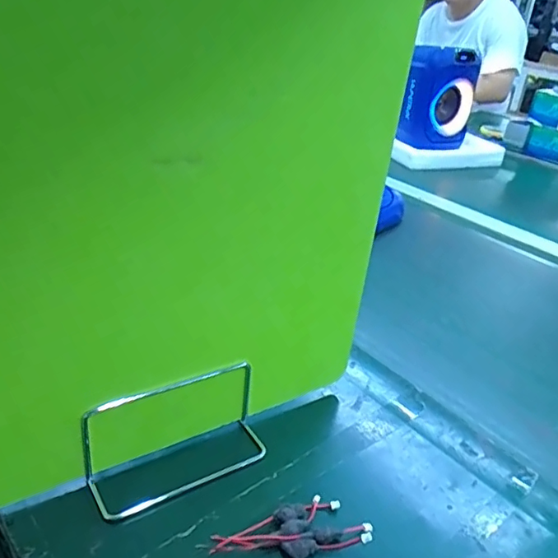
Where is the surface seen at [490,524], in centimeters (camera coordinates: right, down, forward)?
(17.6, 20.5, 43.7)

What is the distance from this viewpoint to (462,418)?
1.788 ft

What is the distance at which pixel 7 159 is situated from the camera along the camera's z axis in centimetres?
22.2

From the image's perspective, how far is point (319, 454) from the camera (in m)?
0.483

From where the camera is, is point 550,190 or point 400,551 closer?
point 400,551

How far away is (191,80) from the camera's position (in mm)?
254

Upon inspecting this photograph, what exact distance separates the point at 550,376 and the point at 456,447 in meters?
0.201

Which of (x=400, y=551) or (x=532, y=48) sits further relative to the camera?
(x=532, y=48)

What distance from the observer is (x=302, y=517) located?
41.7 centimetres

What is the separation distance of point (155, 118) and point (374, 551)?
13.86 inches

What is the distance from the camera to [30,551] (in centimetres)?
37.5

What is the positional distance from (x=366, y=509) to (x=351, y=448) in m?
0.066

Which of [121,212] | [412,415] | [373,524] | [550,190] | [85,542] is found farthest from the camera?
[550,190]

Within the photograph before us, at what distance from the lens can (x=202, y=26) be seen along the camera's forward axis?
8.83 inches

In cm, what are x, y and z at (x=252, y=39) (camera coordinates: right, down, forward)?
(-1.4, -12.7, 27.7)

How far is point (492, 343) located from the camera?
2.223 ft

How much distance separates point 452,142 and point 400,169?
0.189 m

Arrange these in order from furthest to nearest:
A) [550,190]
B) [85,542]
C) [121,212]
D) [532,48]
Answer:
[532,48] → [550,190] → [85,542] → [121,212]

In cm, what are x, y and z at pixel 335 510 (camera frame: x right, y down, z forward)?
(4.6, 19.1, 43.2)

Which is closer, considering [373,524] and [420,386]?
[373,524]

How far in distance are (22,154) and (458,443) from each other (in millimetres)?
458

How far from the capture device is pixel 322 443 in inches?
19.50

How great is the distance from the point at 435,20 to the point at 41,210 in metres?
1.587
